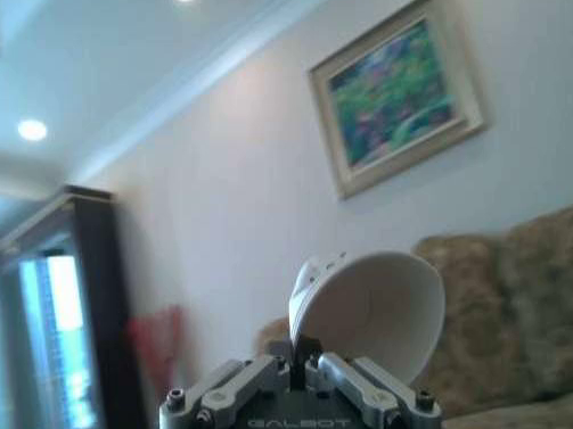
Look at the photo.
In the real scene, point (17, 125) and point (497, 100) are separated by three hundred sixteen centimetres, point to point.
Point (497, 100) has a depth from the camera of one hundred ninety-two centimetres.
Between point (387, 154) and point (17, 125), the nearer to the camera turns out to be point (387, 154).
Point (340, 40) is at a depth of two hundred twenty-eight centimetres.
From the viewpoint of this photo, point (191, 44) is two hundred sixty centimetres away.
